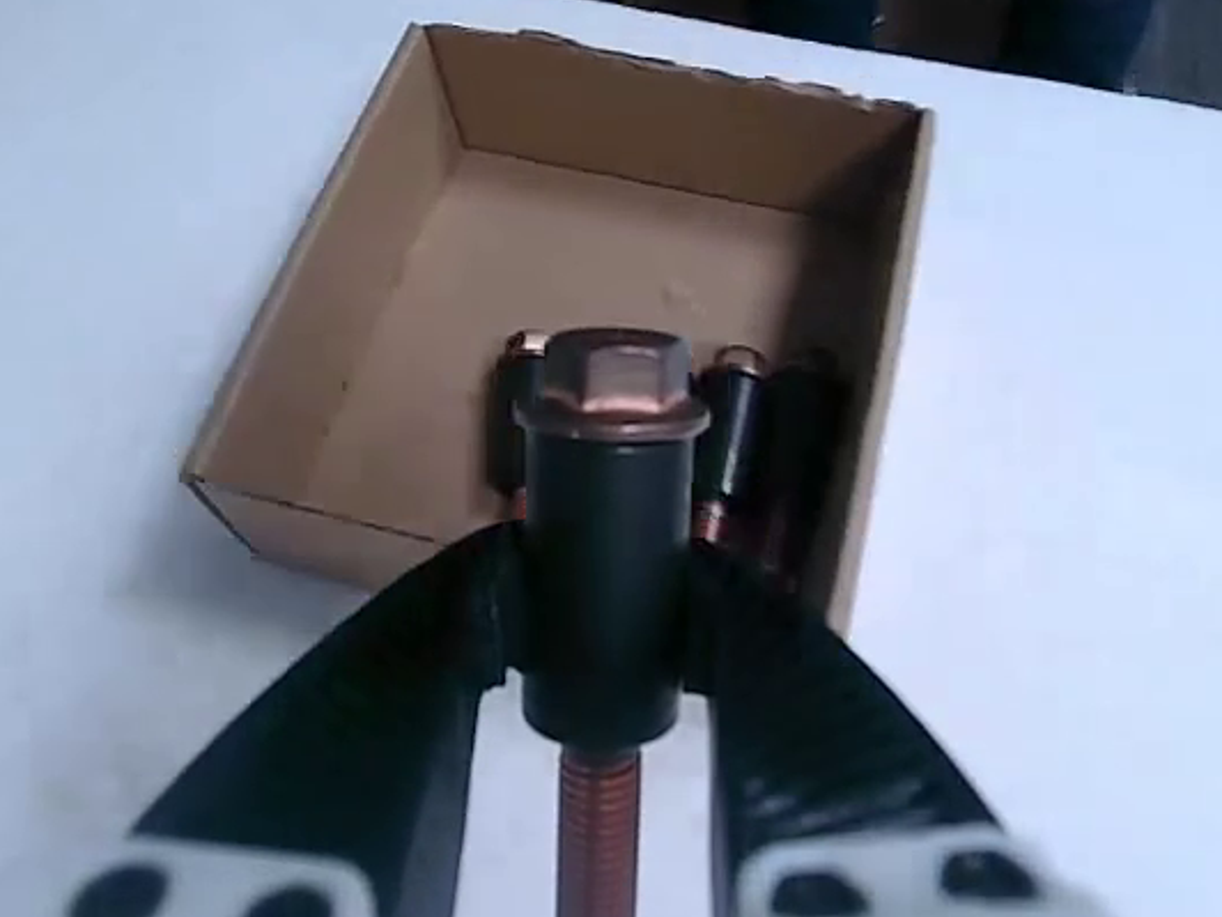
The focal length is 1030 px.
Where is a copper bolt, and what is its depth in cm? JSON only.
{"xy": [600, 787], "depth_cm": 13.5}
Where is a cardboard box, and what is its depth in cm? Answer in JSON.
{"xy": [529, 180], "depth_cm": 34.0}
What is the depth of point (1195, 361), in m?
0.300
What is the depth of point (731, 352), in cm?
28.2
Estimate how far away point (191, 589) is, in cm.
27.4
